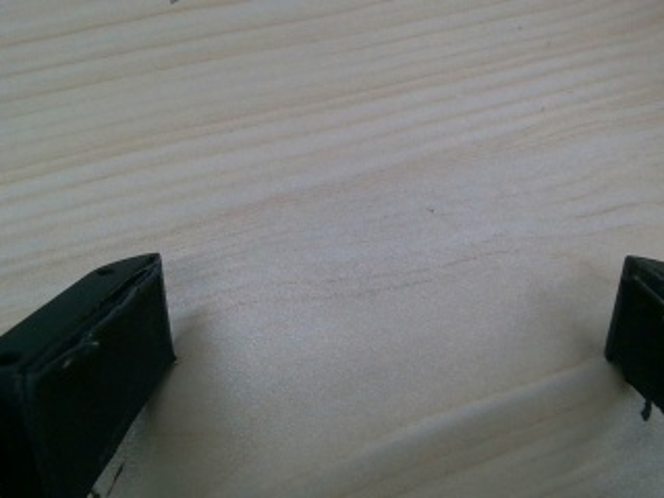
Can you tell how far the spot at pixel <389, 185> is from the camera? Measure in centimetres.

Approximately 13.6 cm.

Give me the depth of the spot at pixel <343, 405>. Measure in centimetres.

Approximately 11.4 cm.

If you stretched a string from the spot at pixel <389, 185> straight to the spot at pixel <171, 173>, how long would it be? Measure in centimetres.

Approximately 6.6 cm.

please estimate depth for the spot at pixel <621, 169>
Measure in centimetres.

Approximately 13.7 cm.

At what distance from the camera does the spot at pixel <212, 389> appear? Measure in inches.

Approximately 4.6 in.

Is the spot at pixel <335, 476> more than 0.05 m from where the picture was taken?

Yes.

